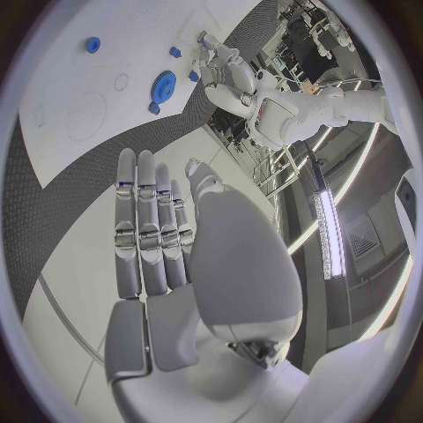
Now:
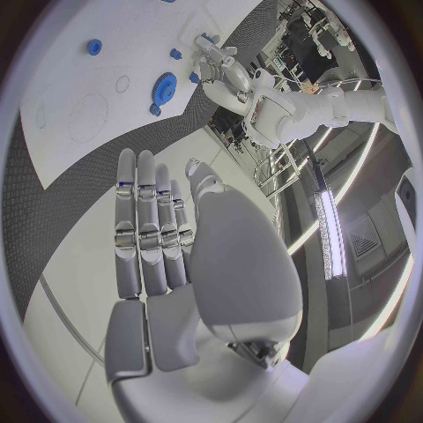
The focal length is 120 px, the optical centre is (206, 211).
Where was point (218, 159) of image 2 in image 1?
[217, 158]
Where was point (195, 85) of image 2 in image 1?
[194, 83]
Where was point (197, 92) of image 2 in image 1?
[197, 91]
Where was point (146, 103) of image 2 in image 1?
[145, 101]
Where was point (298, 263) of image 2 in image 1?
[297, 262]
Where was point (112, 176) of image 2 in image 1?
[111, 175]
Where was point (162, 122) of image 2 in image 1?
[161, 120]
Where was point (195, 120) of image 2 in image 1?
[194, 119]
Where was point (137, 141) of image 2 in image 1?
[136, 140]
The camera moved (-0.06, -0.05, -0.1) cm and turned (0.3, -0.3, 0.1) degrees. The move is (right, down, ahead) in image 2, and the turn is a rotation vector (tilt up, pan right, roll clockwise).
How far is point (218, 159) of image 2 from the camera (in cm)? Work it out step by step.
Same point in image 1: (217, 158)
Lens distortion: too large to triangulate
Depth by eye: about 125.0 cm
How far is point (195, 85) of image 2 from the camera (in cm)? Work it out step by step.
Same point in image 1: (194, 83)
Lens distortion: small
Corrected for the turn = (194, 83) rotated by (-0.3, 0.3, -0.1) degrees = (194, 84)
Disparity in x = 194 - 195 = -1 px, too small to triangulate
Depth by eye: about 24.5 cm
